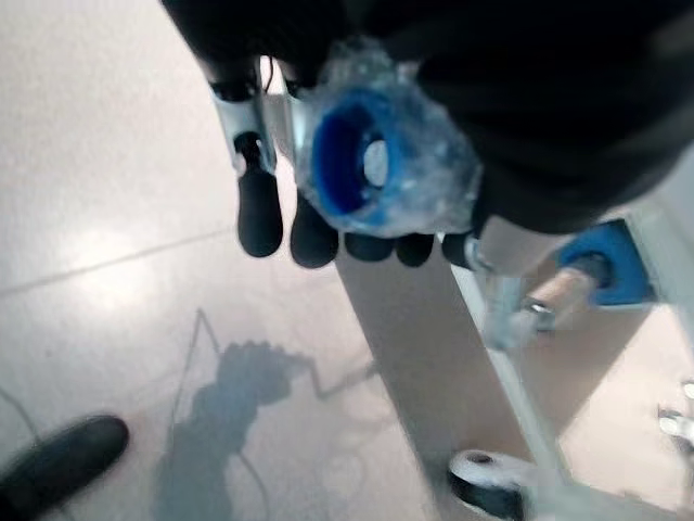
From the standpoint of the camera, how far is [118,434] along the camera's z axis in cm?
42.1

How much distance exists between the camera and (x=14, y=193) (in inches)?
17.36

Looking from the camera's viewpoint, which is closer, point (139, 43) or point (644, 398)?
point (139, 43)

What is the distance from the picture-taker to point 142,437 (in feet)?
1.447

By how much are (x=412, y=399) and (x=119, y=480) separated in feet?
1.485

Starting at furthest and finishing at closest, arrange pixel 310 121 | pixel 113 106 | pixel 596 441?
1. pixel 596 441
2. pixel 113 106
3. pixel 310 121

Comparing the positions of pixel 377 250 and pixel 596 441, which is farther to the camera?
pixel 596 441

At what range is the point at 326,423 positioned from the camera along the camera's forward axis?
55.0 cm

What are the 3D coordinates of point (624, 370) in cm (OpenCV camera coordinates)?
(69.3, 23.1, 86.6)

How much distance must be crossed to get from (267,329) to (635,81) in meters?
0.535

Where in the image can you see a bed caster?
(487,483)

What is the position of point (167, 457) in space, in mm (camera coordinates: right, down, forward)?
(-245, 234, 447)

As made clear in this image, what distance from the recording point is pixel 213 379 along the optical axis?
491 millimetres

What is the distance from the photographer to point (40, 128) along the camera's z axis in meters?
0.472

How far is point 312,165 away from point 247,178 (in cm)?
4.1

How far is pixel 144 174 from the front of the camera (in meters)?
0.520

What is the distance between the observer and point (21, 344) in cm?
40.8

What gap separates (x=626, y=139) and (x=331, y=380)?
0.557 m
